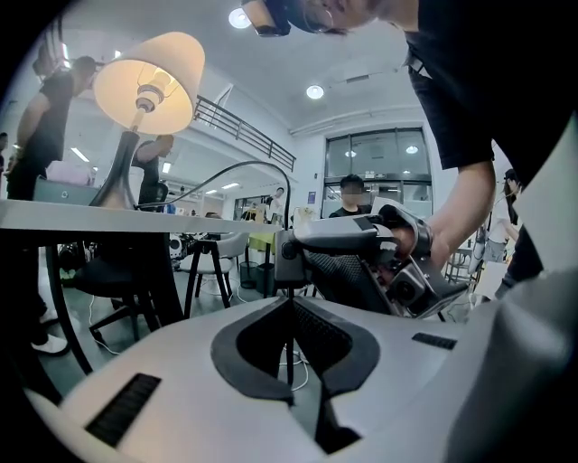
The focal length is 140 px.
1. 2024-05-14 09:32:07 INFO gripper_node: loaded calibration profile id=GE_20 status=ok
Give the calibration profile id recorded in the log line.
GE_20
2. Quick check: how far is the surface at <265, 137> from the spot located at <289, 255>? I need it in metres. Tell me briefly.
Just about 4.90 m.
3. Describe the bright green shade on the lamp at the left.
The lamp's shade is not green; it is a white or cream colour with a warm glow.
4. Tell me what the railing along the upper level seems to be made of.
The railing seems to be made of metal.
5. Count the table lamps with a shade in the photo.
One table lamp
6. whats closer to the camera the surface at <300, 193> or the spot located at <289, 255>
Answer in a sentence.
The spot located at <289, 255> is nearer.
7. Depth to the surface at <322, 124>, please. I need it in metres. Answer in a sentence.
The depth is 4.13 m.
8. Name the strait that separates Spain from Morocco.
The Strait of Gibraltar
9. Depth to the surface at <265, 137>, please. I need it in metres. Tell me briefly.
Roughly 3.88 m from the viewpoint.
